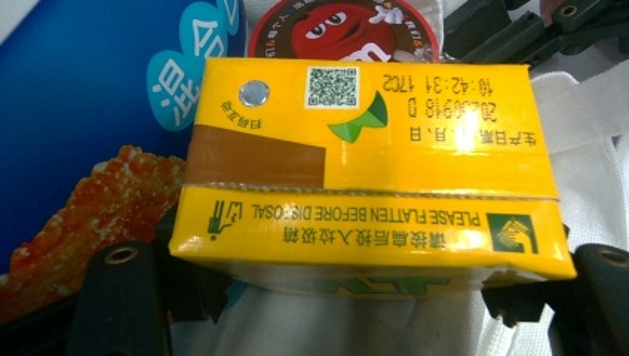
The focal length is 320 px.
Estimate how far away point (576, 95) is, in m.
0.125
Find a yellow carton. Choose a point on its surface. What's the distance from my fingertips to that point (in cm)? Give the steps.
Where the fingertips would meet: pixel (343, 183), depth ≈ 11.2 cm
Yellow carton: pixel (370, 189), depth ≈ 5.9 cm
Ahead = object depth - fingertip depth = 5.9 - 11.2 = -5.3 cm
Right of the fingertips ≈ 0.0 cm
Down from the fingertips ≈ 0.0 cm
Total distance = sqrt(ahead^2 + right^2 + down^2) = sqrt((-5.3)^2 + 0.0^2 + 0.0^2) = 5.3 cm
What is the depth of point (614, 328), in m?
0.053
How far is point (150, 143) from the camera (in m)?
0.068
